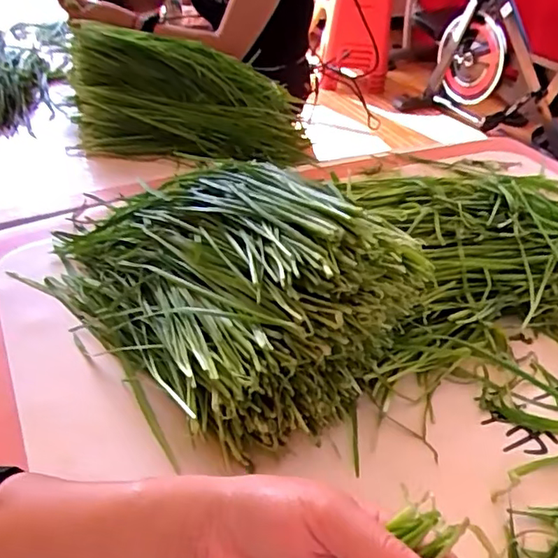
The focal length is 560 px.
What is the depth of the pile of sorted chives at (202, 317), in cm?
47.2
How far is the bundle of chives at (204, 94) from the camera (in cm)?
79.5
